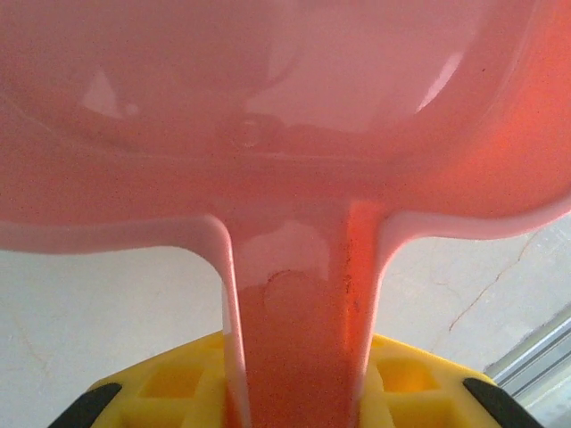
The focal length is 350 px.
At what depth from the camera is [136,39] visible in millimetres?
77

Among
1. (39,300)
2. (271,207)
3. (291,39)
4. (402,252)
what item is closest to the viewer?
(271,207)

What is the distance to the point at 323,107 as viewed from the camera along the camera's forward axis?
0.09 metres

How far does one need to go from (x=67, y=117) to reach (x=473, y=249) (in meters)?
0.15

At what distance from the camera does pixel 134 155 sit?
81mm

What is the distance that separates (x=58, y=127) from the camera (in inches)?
3.12

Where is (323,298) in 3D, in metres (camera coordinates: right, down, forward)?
(0.006, 0.015, 0.061)

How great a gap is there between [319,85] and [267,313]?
0.06 metres

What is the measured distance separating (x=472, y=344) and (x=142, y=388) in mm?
188

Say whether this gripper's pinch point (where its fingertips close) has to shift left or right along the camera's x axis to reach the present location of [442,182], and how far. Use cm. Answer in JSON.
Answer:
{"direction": "right", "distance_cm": 3.3}

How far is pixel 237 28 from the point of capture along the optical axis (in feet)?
0.26

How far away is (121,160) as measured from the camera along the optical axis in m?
0.08

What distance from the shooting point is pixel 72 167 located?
72 millimetres

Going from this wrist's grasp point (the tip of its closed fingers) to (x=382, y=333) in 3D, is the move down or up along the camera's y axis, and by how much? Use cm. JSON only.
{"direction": "down", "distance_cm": 2.2}

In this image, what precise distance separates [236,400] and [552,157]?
0.08 metres

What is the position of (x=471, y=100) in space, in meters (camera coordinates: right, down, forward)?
(0.047, -0.028, 0.087)

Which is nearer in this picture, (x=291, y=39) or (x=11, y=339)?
(x=291, y=39)

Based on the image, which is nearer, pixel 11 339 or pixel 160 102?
pixel 160 102

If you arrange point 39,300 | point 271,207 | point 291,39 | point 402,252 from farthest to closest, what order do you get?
1. point 402,252
2. point 39,300
3. point 291,39
4. point 271,207

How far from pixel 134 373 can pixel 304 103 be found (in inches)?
2.77

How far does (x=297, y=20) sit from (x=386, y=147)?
0.04 meters

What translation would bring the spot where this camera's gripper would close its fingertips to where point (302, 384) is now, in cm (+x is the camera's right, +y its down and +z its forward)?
(0.1, -0.4, -3.0)

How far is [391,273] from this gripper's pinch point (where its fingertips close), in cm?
6.5

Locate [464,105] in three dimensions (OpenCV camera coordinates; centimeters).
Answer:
(4.5, -2.7, 8.8)

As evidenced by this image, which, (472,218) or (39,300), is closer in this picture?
(472,218)

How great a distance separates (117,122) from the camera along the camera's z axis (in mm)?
81

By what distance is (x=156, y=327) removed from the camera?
12.6 centimetres
